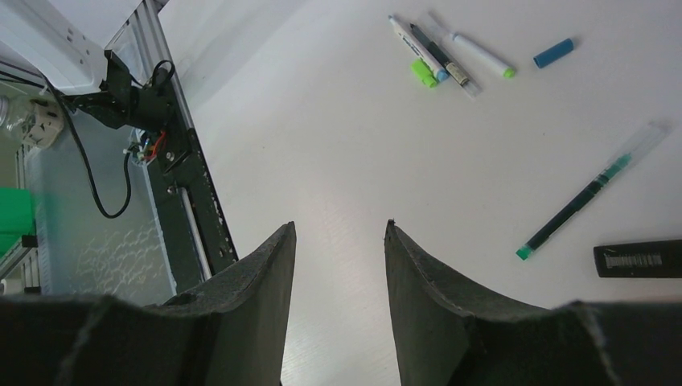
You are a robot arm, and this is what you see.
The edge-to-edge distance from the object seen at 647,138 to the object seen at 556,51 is 89 mm.
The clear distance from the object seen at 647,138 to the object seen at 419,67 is 169 mm.
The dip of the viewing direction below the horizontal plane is 59°.
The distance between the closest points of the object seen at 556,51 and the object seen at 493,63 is 17 mm.
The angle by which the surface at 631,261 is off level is 7°.
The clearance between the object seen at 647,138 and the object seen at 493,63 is 111 mm.
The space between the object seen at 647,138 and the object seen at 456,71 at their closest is 128 mm.
